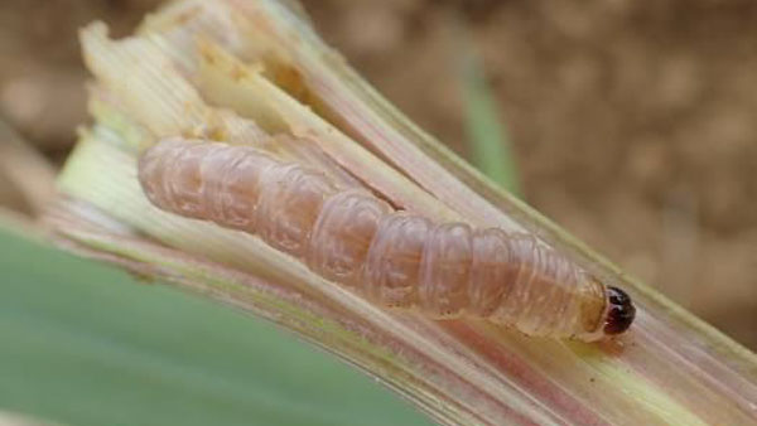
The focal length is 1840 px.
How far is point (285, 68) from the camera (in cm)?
9.9
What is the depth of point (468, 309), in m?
0.088
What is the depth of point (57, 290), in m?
0.109
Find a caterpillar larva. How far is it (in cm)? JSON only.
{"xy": [385, 245], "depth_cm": 9.0}
